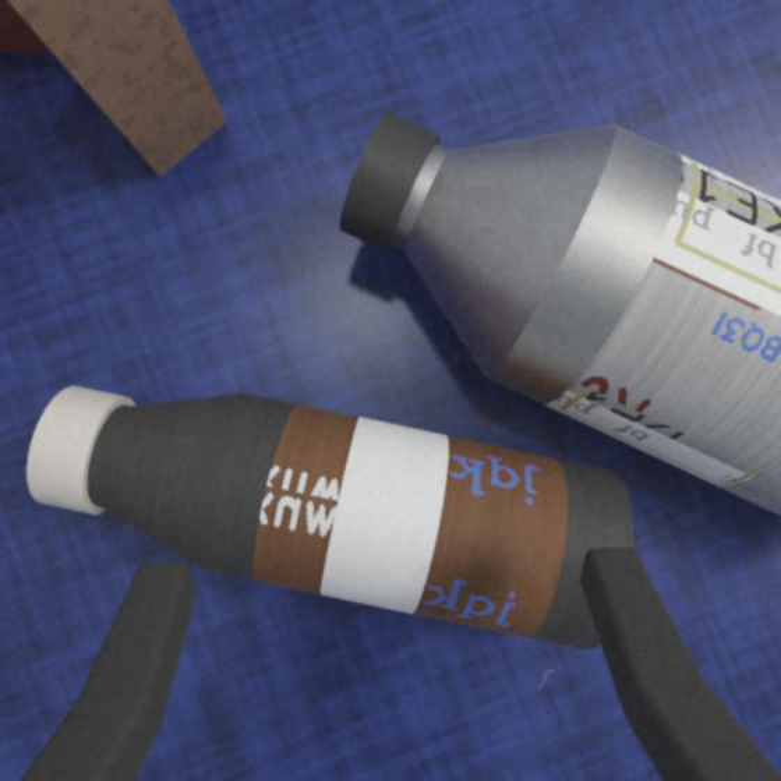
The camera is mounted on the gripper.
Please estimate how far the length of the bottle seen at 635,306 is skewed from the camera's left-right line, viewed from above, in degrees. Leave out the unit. 25
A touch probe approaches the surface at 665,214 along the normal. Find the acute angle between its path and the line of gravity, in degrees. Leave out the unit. 14
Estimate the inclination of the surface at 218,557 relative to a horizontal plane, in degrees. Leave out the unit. 45
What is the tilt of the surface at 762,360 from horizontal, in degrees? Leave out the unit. 21
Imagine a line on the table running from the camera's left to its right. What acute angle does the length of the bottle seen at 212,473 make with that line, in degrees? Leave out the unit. 12
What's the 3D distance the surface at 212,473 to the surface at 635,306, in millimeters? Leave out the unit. 95
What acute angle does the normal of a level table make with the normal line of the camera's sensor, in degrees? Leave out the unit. 3
